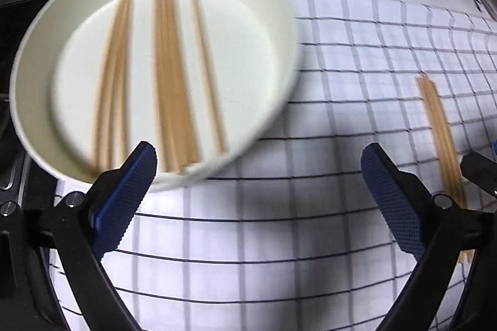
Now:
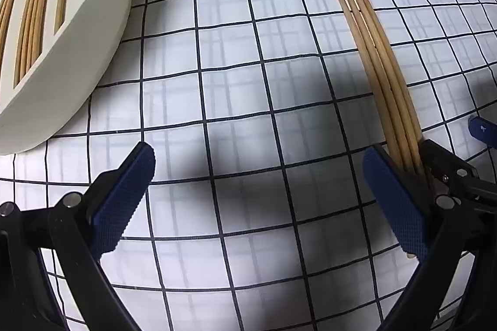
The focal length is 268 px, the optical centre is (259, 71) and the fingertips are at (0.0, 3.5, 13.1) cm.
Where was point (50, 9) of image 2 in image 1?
[191, 56]
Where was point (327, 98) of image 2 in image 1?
[411, 160]
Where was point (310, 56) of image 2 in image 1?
[401, 131]
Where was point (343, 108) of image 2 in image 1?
[421, 168]
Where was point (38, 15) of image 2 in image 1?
[173, 57]
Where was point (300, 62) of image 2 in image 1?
[395, 135]
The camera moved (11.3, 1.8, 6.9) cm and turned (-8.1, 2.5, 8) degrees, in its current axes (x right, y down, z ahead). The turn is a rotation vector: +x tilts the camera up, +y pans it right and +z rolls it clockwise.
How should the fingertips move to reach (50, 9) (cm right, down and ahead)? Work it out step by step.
Match in image 1: (191, 56)
Lens distortion: too large to triangulate
Depth by eye ≈ 19.5 cm
Right of the camera ≈ -20.1 cm
Down from the camera ≈ -5.9 cm
From the fingertips = (right, down, depth) - fingertips = (-20.1, -5.9, 19.5) - (0.0, 3.5, 13.1) = (-20.1, -9.4, 6.4) cm
Is that point where the fingertips would close? no
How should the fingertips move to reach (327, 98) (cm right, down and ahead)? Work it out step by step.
Match in image 1: (411, 160)
Lens distortion: too large to triangulate
Depth by eye ≈ 19.0 cm
Right of the camera ≈ 5.0 cm
Down from the camera ≈ 2.0 cm
From the fingertips = (right, down, depth) - fingertips = (5.0, 2.0, 19.0) - (0.0, 3.5, 13.1) = (5.0, -1.5, 5.9) cm
Is that point where the fingertips would close? no
